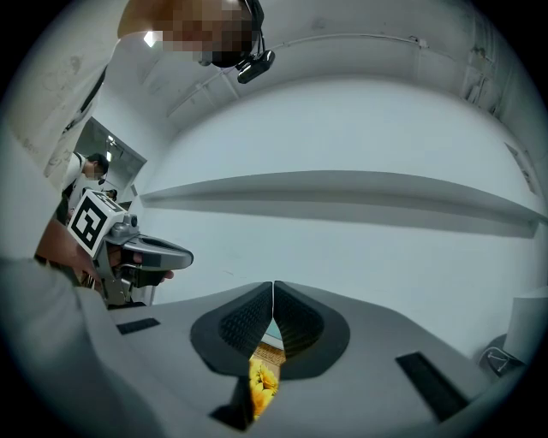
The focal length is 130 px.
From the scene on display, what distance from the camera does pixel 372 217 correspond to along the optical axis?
50.3 cm

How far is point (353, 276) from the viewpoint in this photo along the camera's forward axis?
0.449m

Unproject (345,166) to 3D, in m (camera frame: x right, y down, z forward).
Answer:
(0.285, -0.206, 0.464)

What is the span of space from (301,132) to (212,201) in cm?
76.1

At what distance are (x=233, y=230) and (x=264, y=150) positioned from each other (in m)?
0.493

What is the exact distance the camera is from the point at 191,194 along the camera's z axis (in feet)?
3.439

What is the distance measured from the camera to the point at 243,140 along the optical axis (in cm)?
82.6

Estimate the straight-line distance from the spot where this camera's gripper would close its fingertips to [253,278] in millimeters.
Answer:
549

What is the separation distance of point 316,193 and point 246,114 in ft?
3.637

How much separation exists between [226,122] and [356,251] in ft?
5.142

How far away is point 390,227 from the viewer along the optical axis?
1.504 feet

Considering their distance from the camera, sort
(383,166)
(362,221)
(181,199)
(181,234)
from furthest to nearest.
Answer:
1. (181,199)
2. (181,234)
3. (362,221)
4. (383,166)

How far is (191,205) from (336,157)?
1.114 m

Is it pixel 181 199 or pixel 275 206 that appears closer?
pixel 275 206

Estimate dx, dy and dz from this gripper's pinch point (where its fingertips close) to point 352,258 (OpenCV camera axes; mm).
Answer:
(329, 118, 370)

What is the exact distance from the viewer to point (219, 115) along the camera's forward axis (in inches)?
55.19

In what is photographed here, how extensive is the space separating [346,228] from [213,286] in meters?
0.755

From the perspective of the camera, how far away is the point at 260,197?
2.491 feet

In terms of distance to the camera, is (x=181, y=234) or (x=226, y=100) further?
(x=226, y=100)

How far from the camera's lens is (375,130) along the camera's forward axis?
496mm

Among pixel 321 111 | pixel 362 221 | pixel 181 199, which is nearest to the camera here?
pixel 362 221

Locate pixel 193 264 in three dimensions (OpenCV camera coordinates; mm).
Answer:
(-545, 317, 759)

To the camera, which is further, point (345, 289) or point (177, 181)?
point (177, 181)

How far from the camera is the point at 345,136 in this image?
21.22 inches

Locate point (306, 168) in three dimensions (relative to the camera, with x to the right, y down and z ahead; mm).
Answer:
(134, -207, 523)

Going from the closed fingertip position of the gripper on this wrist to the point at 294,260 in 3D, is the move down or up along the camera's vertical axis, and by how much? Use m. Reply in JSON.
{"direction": "down", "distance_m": 0.139}

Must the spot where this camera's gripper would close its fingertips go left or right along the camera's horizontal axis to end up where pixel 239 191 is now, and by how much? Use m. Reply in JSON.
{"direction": "left", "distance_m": 0.222}
